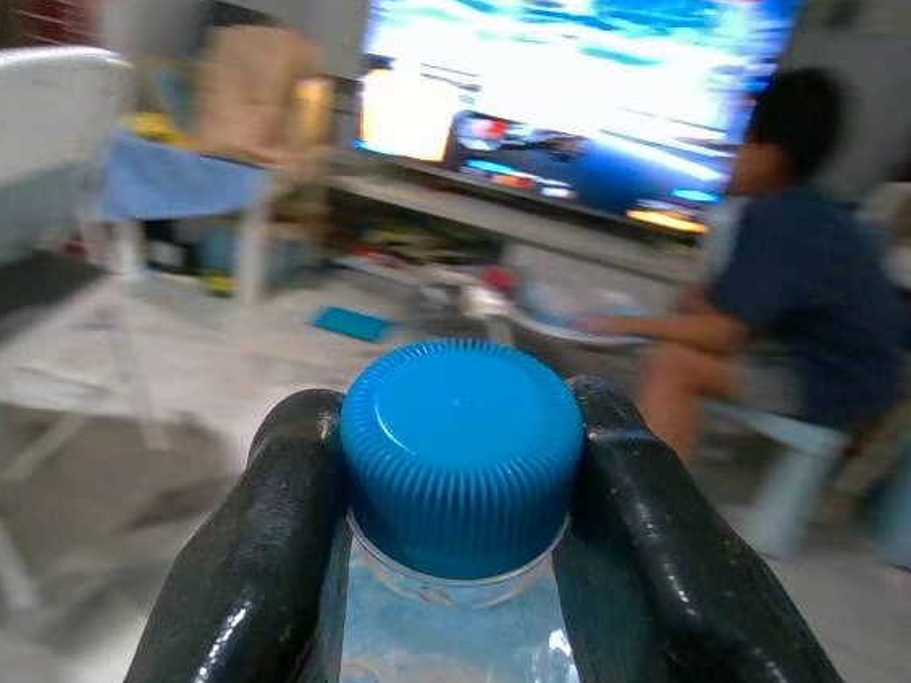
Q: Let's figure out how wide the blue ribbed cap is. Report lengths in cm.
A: 2.7 centimetres
